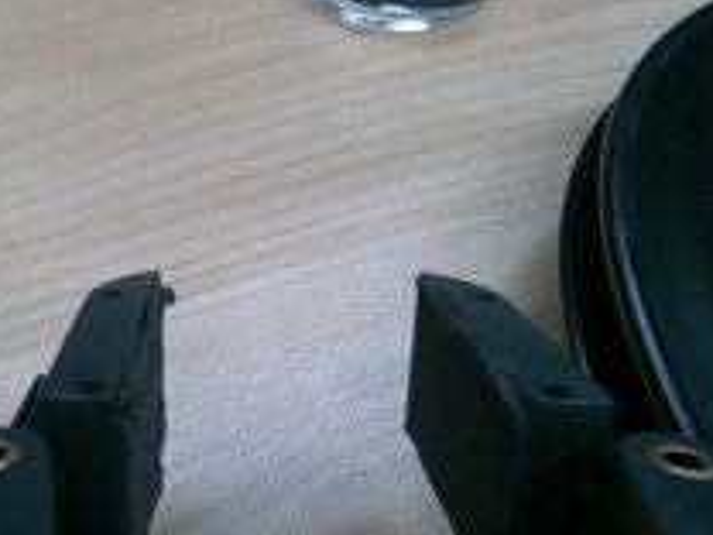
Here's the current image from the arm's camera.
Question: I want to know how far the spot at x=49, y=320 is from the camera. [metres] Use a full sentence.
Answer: As far as I can tell, the spot at x=49, y=320 is 0.131 m from the camera.

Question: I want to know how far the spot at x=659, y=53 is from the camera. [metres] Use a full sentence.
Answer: As far as I can tell, the spot at x=659, y=53 is 0.148 m from the camera.

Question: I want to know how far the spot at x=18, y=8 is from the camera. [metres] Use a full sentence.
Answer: As far as I can tell, the spot at x=18, y=8 is 0.195 m from the camera.

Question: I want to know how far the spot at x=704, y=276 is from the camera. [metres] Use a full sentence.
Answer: As far as I can tell, the spot at x=704, y=276 is 0.132 m from the camera.

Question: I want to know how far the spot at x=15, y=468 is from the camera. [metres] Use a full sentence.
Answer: As far as I can tell, the spot at x=15, y=468 is 0.060 m from the camera.

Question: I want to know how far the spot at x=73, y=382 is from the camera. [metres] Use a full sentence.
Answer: As far as I can tell, the spot at x=73, y=382 is 0.069 m from the camera.

